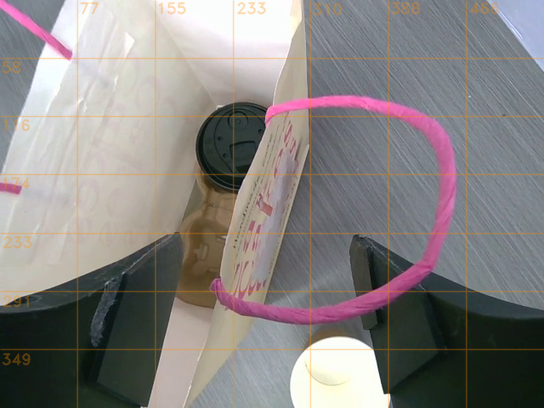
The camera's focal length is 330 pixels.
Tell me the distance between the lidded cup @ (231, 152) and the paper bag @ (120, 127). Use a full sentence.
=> The Euclidean distance from the lidded cup @ (231, 152) to the paper bag @ (120, 127) measures 10.0 cm.
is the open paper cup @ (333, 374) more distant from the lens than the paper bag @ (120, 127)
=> Yep
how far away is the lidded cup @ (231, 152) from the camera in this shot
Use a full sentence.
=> The z-distance from the camera to the lidded cup @ (231, 152) is 31.0 cm.
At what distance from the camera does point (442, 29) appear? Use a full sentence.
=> The camera's distance to point (442, 29) comes out to 42.9 cm.
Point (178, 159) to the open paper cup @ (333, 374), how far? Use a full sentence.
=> The open paper cup @ (333, 374) lies at a distance from point (178, 159) of about 29.4 cm.
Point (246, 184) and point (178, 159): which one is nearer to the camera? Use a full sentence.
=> Of the two, point (246, 184) and point (178, 159), the one nearest the camera is point (246, 184).
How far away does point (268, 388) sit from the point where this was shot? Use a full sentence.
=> In camera coordinates, point (268, 388) has a depth of 38.6 cm.
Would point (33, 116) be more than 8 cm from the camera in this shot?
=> Yep
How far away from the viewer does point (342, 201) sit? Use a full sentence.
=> The z-distance from the camera to point (342, 201) is 40.9 cm.
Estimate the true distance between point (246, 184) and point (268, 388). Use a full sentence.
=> Between point (246, 184) and point (268, 388), the distance is 31.7 cm.
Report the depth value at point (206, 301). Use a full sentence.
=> From the lens, point (206, 301) is about 35.7 cm away.
